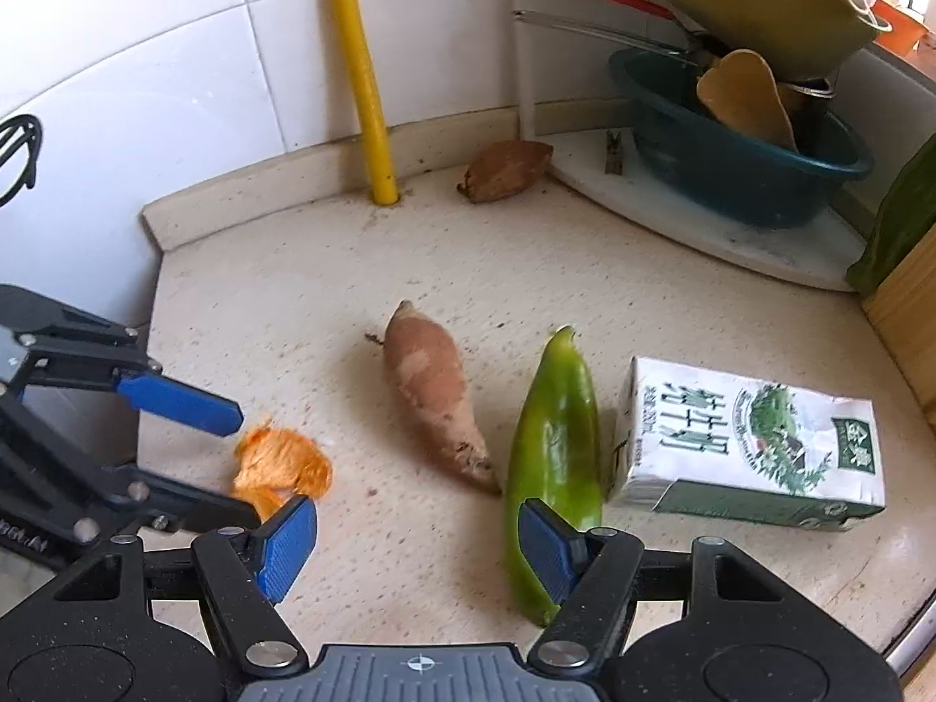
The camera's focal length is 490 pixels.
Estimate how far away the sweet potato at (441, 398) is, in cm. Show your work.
True size ≈ 2.4 cm
Edges: (408, 408), (468, 391)
Size in pixels = √((468 − 408)² + (408 − 391)²) = 62 px
Depth = focal length × true size / size in pixels = 490 × 2.4 / 62 = 19.0 cm
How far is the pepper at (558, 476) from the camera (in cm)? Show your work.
True size ≈ 3.5 cm
Edges: (507, 478), (601, 475)
Size in pixels = √((601 − 507)² + (478 − 475)²) = 94 px
Depth = focal length × true size / size in pixels = 490 × 3.5 / 94 = 18.2 cm
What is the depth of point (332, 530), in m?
0.18
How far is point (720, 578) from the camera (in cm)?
7.0
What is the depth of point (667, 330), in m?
0.24
